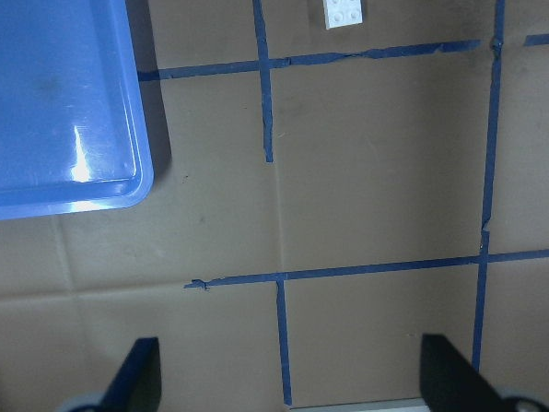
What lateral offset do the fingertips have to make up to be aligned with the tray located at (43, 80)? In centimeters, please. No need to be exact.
left by 23
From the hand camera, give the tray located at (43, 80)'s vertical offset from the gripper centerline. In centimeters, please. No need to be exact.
up by 15
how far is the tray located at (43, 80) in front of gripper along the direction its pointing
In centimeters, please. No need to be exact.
29
